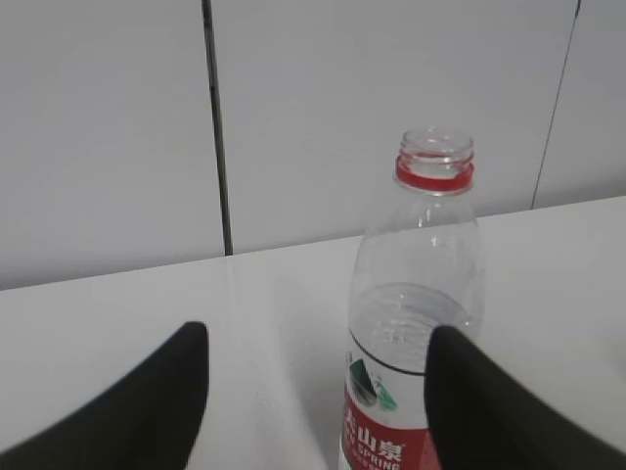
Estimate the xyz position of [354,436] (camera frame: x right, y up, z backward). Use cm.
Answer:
(2.2, -11.3, -25.2)

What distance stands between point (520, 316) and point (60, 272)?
44.0cm

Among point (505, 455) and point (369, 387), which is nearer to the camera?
point (505, 455)

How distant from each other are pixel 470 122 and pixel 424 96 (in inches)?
2.87

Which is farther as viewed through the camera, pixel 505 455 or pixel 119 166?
pixel 119 166

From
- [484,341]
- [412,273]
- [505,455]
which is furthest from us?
[484,341]

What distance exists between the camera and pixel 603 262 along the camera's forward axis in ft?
1.672

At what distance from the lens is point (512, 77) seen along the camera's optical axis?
535 millimetres

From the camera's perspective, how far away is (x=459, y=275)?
206 mm

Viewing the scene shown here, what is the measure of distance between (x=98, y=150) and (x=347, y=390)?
319mm

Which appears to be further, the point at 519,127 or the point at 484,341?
the point at 519,127

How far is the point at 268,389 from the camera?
1.171 ft

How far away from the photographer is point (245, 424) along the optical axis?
12.98 inches

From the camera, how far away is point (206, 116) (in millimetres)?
447

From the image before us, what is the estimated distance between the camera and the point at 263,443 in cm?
31.8

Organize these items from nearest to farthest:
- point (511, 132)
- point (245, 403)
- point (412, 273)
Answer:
point (412, 273)
point (245, 403)
point (511, 132)

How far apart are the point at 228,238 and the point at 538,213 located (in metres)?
0.385

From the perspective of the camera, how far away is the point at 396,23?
1.520 feet

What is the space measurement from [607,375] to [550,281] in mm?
125

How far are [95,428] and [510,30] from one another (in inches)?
21.45

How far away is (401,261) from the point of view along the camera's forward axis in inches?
8.10

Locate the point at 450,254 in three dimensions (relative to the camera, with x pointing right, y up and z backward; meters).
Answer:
(0.057, -0.015, -0.202)

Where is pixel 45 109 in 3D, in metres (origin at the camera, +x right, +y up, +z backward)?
(-0.224, 0.092, -0.407)
